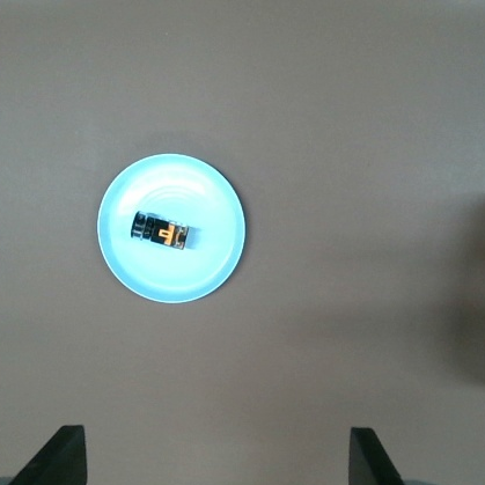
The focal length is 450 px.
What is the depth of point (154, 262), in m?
0.581
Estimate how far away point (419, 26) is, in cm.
52.9
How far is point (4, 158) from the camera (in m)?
0.570
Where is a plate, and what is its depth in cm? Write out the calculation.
Position in the image: (208, 261)
Endpoints: (97, 228), (245, 228)
Apparent size = 245 - 97 = 148 px
Actual size ≈ 18.7 cm
Distance from the camera = focal length · actual size / apparent size = 450 · 18.7 / 148 = 56.9 cm
